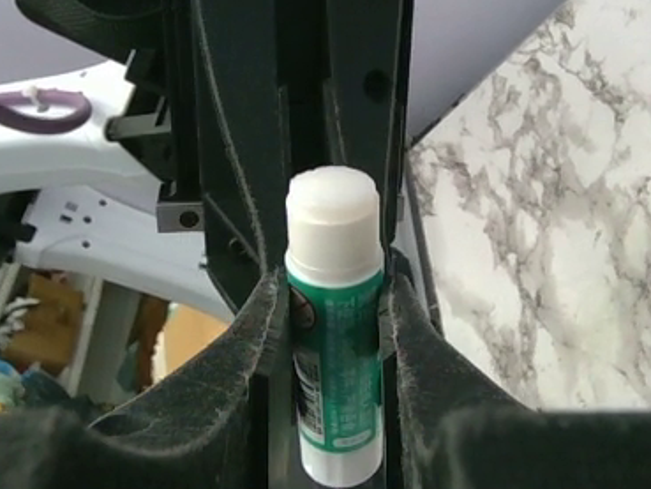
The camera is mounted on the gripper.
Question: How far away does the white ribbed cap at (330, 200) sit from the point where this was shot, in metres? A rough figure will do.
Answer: The camera is 0.12 m from the white ribbed cap at (330, 200).

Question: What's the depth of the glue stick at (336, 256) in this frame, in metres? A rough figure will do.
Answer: It's 0.13 m away.

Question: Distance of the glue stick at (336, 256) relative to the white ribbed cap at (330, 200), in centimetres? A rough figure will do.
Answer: 1 cm

